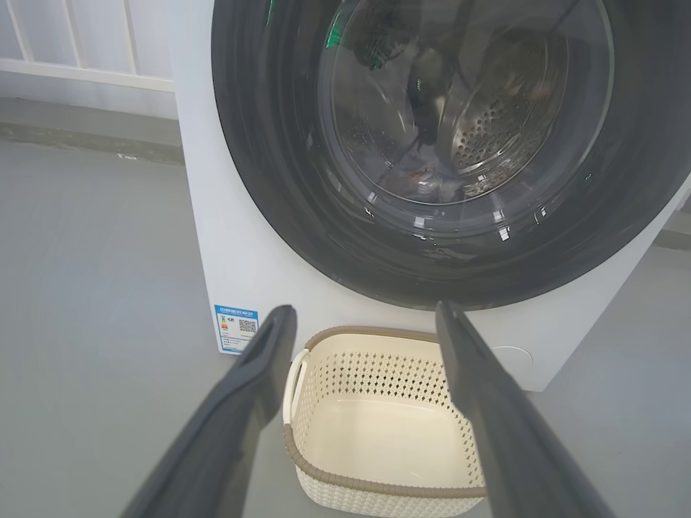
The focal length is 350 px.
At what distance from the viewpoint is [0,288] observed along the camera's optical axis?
0.677 m

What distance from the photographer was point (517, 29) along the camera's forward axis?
0.309 metres

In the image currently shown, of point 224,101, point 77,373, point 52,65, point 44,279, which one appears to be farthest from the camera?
point 52,65

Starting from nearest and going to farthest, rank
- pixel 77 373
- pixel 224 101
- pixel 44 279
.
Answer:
pixel 224 101, pixel 77 373, pixel 44 279

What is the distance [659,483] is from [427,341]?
0.417 metres

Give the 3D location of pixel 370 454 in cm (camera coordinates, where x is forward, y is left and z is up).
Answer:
(50.4, -3.6, -28.1)

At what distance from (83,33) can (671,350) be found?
174.3 cm

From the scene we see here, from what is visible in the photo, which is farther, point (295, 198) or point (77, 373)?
point (77, 373)

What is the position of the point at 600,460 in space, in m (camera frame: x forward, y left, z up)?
(0.505, -0.393, -0.314)

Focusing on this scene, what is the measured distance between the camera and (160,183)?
108.4cm

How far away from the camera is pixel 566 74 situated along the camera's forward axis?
319 millimetres

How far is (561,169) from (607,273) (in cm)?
17.0

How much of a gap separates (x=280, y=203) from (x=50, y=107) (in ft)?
4.312

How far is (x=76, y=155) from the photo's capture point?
116.7 cm

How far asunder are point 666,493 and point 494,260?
471mm

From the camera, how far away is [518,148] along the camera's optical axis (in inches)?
15.12

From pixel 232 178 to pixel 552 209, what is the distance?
0.358m

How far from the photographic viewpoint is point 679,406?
0.598 metres

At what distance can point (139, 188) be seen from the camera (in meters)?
1.048

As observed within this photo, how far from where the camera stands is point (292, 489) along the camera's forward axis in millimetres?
456

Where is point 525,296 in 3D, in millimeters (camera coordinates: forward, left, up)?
(405, -214, -45)

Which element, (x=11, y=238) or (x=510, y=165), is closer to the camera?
(x=510, y=165)

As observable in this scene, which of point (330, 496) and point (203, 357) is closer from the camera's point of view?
point (330, 496)
